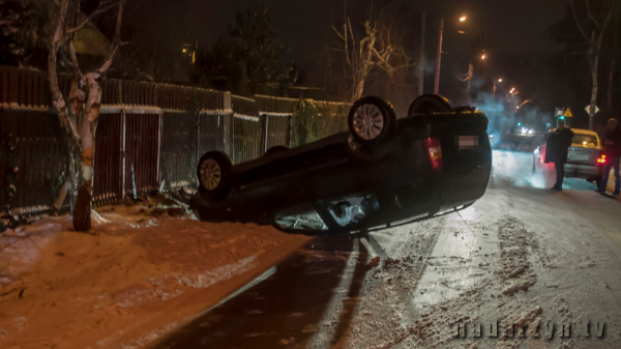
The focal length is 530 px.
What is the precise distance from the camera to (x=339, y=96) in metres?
27.8

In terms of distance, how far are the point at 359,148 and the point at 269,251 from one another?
5.93 feet

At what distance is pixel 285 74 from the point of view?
94.3 ft

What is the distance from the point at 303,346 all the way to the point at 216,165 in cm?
433

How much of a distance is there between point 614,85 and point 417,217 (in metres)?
44.6

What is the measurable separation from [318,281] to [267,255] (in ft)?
4.04

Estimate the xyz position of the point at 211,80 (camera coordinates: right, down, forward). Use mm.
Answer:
(-4388, -4181, 23406)

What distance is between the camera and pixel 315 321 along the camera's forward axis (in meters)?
4.55

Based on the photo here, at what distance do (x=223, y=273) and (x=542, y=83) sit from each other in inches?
2743

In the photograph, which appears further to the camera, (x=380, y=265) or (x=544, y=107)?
(x=544, y=107)

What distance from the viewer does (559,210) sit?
10695mm

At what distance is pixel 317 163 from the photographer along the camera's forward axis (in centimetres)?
704

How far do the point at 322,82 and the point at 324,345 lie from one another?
1002 inches

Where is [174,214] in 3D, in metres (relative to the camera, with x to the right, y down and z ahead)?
(-2.27, 0.67, 8.80)

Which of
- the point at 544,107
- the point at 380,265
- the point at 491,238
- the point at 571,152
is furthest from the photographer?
the point at 544,107

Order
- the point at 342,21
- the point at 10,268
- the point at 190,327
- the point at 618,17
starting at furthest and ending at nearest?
the point at 618,17 → the point at 342,21 → the point at 10,268 → the point at 190,327

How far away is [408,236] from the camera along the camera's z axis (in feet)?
26.4

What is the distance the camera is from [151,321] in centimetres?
451

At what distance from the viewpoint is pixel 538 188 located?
47.5 ft

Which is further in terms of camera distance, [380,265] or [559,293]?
[380,265]

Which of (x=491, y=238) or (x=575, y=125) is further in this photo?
(x=575, y=125)

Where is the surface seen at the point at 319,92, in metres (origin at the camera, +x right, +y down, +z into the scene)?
(0.48, -4.50, 29.02)

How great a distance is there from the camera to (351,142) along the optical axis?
6.82 metres
